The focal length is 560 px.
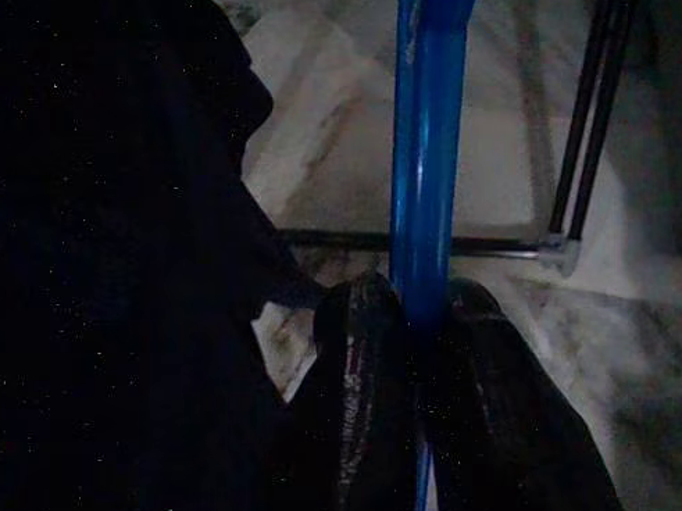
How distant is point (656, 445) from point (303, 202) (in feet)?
1.981

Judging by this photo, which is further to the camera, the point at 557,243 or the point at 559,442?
the point at 557,243

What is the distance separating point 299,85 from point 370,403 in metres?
1.021

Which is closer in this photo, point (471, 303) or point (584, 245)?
point (471, 303)

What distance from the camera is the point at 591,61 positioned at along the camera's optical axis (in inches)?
24.97

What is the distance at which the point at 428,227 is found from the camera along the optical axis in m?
0.077

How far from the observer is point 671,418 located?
69.9 centimetres

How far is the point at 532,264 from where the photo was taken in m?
0.816

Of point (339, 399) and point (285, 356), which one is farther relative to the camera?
point (285, 356)

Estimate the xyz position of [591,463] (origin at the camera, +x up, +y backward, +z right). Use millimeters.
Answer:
(-23, -60, 27)

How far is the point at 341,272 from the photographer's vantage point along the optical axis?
848mm

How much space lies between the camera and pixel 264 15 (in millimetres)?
1125

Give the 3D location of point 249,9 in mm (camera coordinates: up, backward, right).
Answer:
(484, -1143, -179)

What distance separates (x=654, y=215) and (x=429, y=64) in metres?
0.870

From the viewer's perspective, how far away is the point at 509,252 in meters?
0.798

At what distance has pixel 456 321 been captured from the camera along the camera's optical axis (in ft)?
0.258

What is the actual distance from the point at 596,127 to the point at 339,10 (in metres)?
0.606
